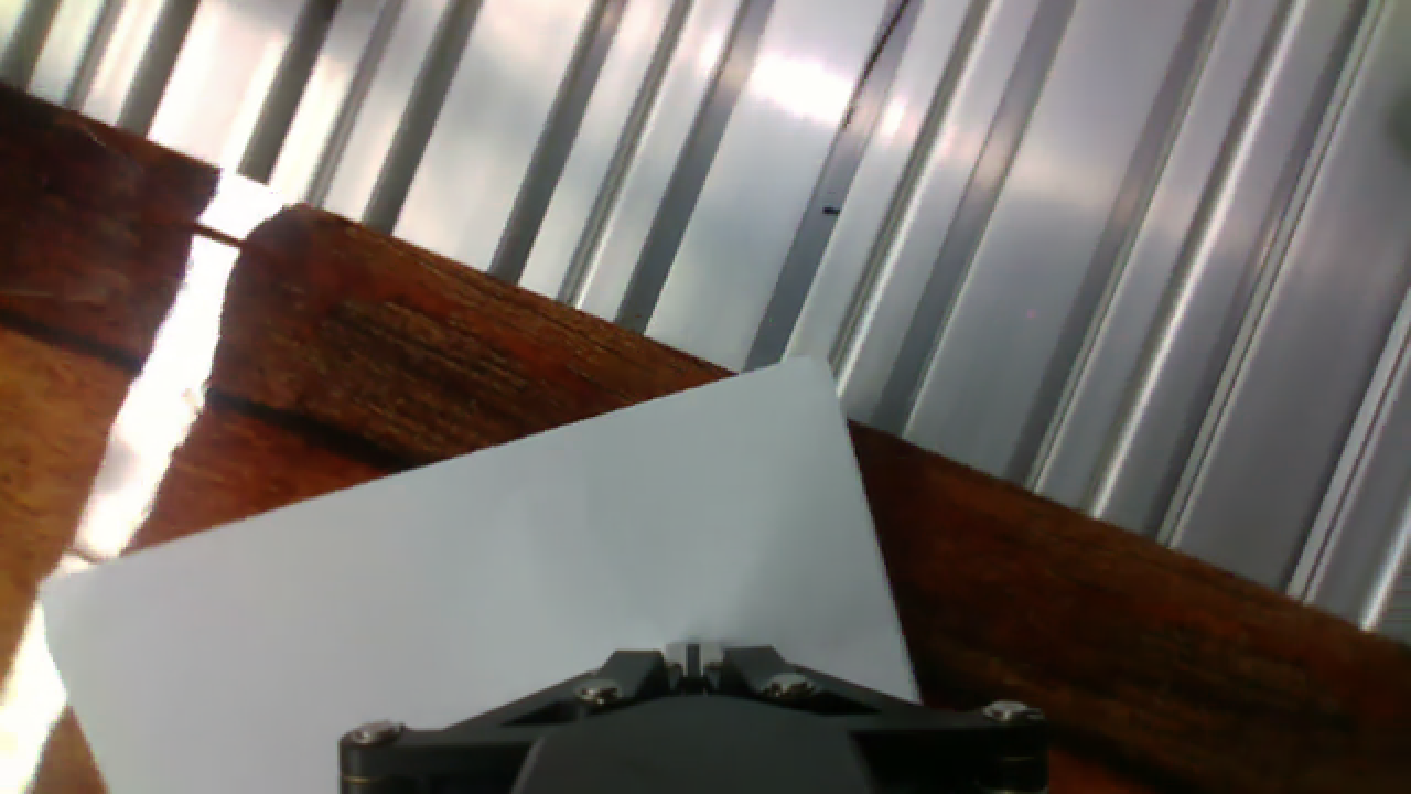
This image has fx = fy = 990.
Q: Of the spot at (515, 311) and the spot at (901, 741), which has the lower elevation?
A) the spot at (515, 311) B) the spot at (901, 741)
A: A)
